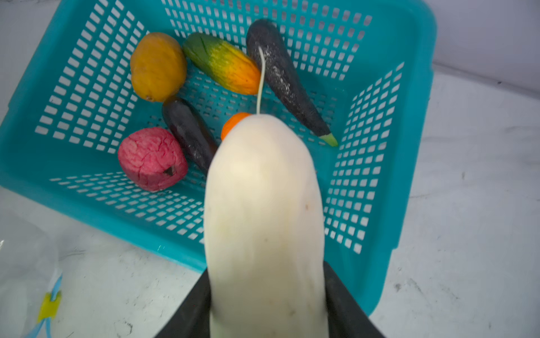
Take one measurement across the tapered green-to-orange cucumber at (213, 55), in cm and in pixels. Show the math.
Actual size: about 11.2 cm
Edges: (188, 36), (257, 88)
Size in the image = sqrt((257 - 188)^2 + (88 - 36)^2) = 86 px
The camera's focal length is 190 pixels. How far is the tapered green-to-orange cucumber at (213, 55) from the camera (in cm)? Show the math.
Depth = focal length * actual size / size in the image = 190 * 11.2 / 86 = 24.7 cm
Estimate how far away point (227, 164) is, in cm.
7.1
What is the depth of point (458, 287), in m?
0.22
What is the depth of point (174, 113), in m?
0.23
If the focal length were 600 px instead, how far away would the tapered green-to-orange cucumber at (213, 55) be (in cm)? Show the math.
Depth = focal length * actual size / size in the image = 600 * 11.2 / 86 = 78.1 cm
